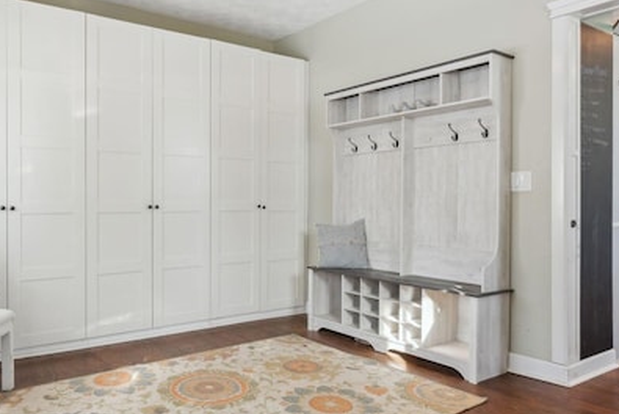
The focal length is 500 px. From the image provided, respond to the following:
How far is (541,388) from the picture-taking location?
2.96 meters

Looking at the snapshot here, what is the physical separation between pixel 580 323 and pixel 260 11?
332 centimetres

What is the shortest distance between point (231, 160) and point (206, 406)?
224 centimetres

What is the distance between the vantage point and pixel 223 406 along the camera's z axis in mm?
2500

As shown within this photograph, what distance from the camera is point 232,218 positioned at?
4255mm

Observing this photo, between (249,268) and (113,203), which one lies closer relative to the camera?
(113,203)

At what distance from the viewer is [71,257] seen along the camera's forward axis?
341 cm

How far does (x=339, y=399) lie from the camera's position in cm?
266

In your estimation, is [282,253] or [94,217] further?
[282,253]

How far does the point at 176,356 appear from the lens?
10.8 feet

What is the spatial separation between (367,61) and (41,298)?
10.0ft

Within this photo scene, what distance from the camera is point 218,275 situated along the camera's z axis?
4172 millimetres

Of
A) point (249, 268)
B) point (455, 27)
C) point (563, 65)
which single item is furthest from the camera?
point (249, 268)

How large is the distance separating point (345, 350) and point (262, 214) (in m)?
1.46

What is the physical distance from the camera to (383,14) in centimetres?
404

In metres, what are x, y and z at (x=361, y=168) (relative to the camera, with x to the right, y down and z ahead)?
(0.41, -0.32, 4.19)

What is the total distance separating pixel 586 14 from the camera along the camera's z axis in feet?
9.85

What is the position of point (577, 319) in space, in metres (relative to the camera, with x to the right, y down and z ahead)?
(1.55, 0.65, 3.09)

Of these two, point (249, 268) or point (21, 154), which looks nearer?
point (21, 154)

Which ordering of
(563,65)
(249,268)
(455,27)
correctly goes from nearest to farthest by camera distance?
(563,65) < (455,27) < (249,268)

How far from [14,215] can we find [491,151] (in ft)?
10.2

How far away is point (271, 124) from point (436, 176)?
1.60 metres

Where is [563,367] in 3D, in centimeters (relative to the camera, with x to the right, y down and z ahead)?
(143, 92, 301)
